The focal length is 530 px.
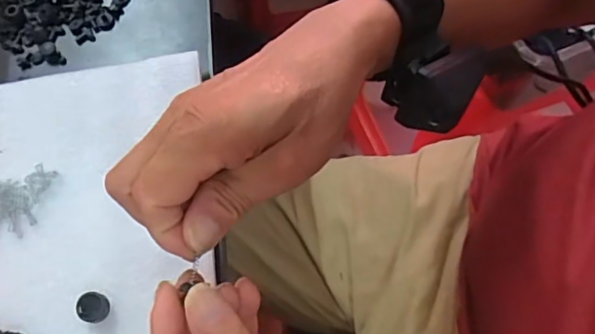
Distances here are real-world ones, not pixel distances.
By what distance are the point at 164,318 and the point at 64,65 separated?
0.248m

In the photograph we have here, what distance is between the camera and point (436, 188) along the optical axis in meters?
0.464

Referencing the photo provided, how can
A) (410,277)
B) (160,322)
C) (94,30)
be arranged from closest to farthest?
(160,322) < (94,30) < (410,277)

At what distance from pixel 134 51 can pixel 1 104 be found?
10.3 cm

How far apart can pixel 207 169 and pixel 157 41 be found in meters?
0.208

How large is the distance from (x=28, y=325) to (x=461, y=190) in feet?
1.140

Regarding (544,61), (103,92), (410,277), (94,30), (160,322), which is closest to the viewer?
(160,322)

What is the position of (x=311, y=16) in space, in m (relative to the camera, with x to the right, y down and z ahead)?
(0.007, -0.081, 0.285)

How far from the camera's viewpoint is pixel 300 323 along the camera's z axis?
53.9 cm

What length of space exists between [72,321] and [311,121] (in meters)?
0.187

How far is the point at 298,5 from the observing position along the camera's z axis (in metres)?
1.408

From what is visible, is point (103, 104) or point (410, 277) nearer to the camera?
point (103, 104)

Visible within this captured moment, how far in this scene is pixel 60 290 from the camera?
12.01 inches

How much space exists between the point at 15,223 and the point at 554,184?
33.8 centimetres

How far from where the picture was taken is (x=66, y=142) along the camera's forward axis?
34.2 cm

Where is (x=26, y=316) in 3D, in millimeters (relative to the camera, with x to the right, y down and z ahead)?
(-163, 89, 300)

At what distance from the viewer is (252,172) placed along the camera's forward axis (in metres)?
0.233

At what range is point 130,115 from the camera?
35.0cm

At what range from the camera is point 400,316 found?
0.437 metres

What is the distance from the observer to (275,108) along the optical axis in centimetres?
22.2

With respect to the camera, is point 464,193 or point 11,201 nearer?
point 11,201

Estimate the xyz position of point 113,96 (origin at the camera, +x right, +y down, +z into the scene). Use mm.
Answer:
(-130, -50, 357)

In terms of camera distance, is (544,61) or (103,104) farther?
(544,61)
